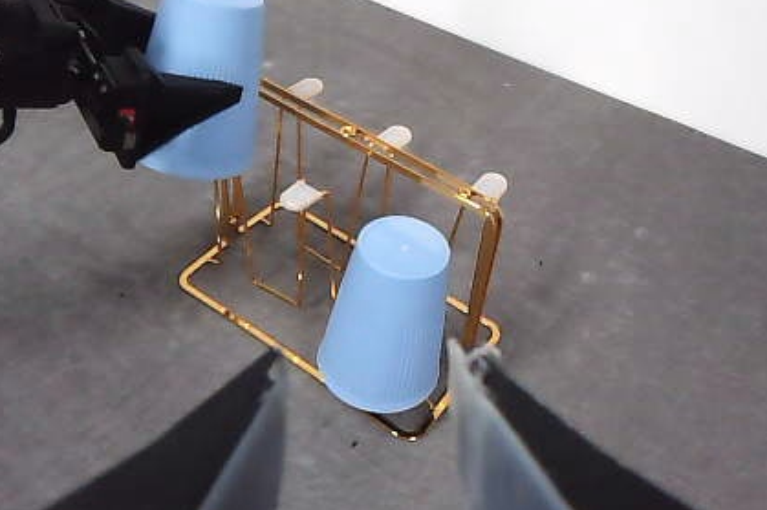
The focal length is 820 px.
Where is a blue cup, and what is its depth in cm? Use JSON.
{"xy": [379, 350], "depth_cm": 49.7}
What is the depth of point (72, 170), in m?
0.717
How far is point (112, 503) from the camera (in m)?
0.081
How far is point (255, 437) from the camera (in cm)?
10.3
